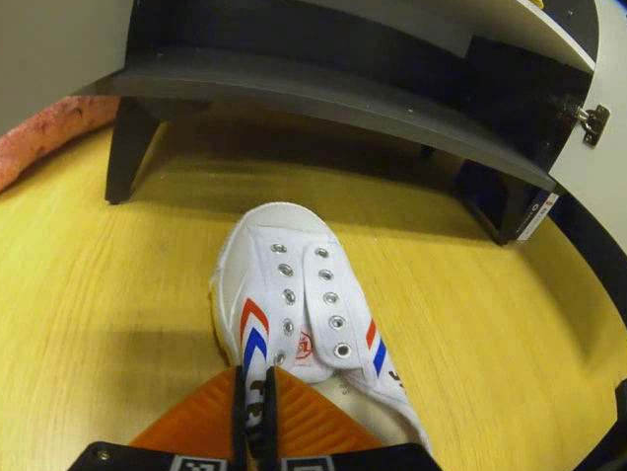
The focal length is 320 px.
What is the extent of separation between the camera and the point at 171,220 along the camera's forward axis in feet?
0.803

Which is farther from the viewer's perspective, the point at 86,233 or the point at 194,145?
the point at 194,145

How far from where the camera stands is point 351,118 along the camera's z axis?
0.196 meters

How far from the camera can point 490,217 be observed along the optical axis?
1.303 ft

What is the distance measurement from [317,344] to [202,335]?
77 millimetres

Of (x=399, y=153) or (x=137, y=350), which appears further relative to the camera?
(x=399, y=153)

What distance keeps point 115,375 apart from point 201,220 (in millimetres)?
159

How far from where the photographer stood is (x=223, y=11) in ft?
0.979

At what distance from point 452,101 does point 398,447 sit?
1.879 feet

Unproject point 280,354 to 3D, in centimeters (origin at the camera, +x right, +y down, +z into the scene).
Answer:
(-1.5, 6.8, 14.7)

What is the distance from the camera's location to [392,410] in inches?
5.47

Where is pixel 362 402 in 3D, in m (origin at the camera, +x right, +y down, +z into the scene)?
(0.030, 0.099, 0.144)

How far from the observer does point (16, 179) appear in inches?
8.51

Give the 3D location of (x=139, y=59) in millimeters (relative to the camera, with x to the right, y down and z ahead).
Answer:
(-130, -163, 186)

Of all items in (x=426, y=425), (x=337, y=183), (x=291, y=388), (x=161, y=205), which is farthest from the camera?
(x=337, y=183)

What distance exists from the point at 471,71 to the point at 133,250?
1.820 ft

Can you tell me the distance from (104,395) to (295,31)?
0.488 meters

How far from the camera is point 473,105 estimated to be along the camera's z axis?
0.416 m

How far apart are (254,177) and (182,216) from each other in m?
0.100

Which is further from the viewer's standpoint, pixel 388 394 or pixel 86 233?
pixel 86 233

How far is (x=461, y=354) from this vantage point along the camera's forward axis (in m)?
0.229

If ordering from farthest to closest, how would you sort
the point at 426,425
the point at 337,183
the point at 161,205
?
1. the point at 337,183
2. the point at 161,205
3. the point at 426,425

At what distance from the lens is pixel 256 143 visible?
376 millimetres
